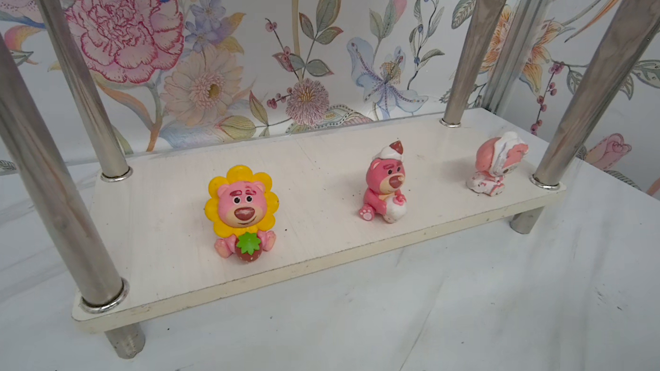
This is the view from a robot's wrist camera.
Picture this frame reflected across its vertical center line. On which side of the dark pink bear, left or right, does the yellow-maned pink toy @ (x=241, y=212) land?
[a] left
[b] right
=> b
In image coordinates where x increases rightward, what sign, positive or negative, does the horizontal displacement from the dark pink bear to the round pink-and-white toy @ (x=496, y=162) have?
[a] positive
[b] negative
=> a
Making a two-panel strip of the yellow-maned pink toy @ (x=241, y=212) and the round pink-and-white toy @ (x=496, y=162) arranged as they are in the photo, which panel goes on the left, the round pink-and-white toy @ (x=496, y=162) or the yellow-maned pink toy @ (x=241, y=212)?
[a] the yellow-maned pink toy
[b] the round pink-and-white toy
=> a
